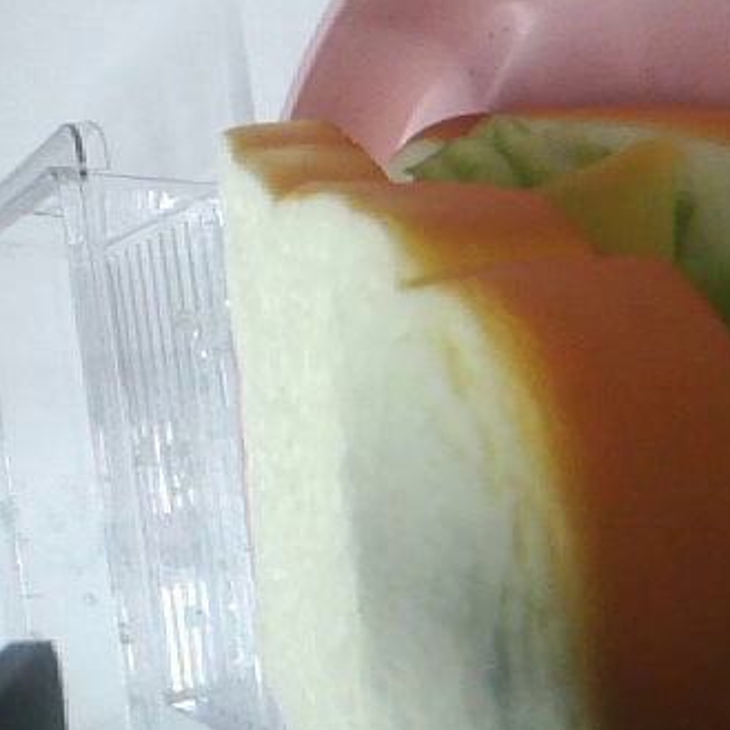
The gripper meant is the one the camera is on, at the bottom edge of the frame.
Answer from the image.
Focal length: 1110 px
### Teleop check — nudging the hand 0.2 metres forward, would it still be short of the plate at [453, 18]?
no

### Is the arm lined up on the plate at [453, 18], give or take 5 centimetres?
no

